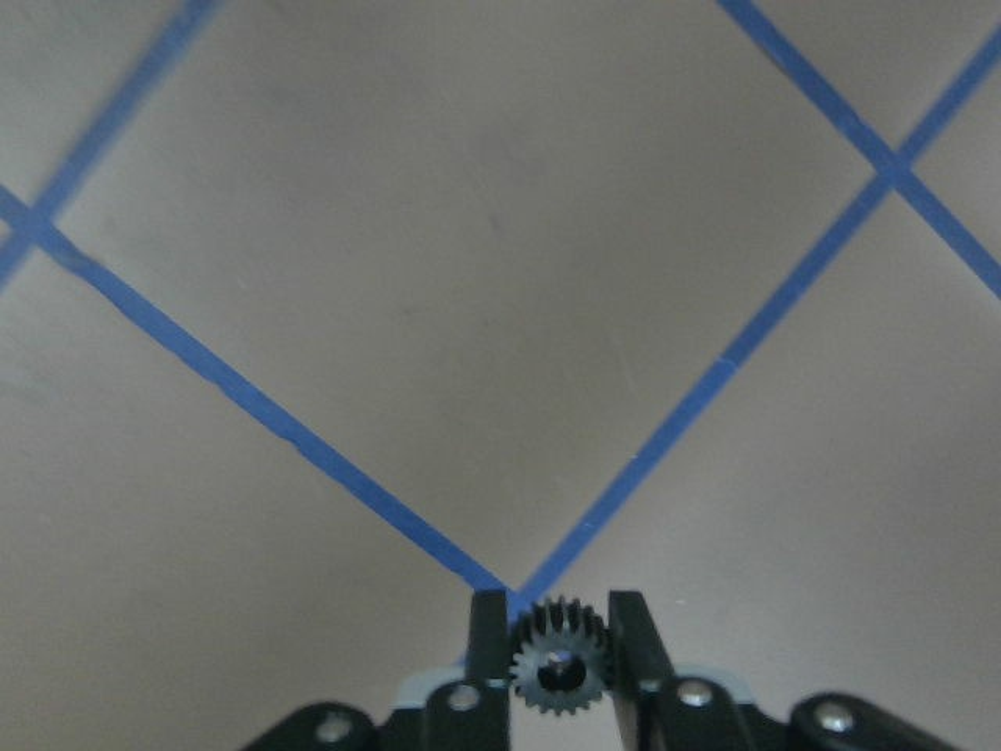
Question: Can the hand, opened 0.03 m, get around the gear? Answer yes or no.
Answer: Yes

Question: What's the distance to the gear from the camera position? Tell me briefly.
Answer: 0.139 m, roughly.

